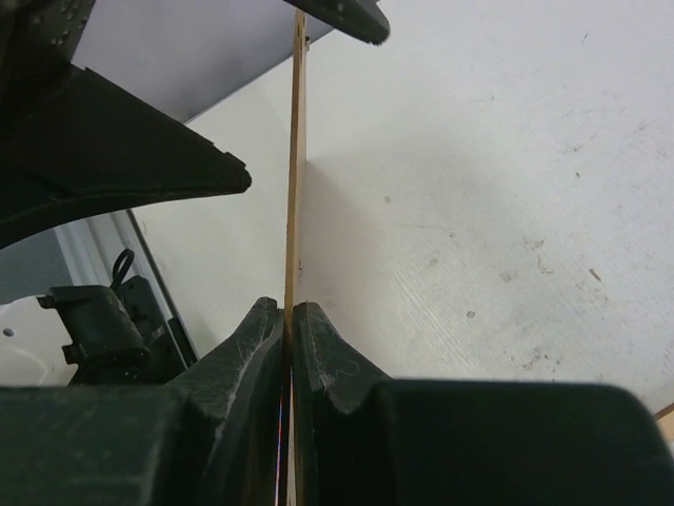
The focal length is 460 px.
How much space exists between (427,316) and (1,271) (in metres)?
0.492

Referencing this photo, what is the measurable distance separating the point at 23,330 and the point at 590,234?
459mm

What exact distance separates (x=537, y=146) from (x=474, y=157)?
0.195 ft

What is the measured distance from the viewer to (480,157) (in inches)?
18.31

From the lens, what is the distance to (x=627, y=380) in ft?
1.255

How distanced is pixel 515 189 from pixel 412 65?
7.19 inches

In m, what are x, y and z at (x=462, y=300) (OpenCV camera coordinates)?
(0.112, 0.043, 0.423)

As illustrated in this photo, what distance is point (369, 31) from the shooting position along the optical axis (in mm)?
133

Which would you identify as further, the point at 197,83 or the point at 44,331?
the point at 197,83

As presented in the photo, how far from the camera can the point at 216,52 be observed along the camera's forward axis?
0.535 m

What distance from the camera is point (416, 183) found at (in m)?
0.466

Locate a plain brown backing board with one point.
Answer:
[296,158]

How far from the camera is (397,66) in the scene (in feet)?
1.701

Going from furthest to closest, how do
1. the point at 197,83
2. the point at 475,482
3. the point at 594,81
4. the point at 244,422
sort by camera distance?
the point at 197,83 > the point at 594,81 > the point at 244,422 > the point at 475,482

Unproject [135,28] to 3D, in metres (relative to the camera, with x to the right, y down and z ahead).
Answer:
(-0.210, -0.234, 0.456)

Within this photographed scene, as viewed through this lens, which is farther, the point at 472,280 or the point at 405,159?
the point at 405,159

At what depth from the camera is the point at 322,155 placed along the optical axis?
0.496 metres

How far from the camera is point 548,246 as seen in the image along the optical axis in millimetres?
427
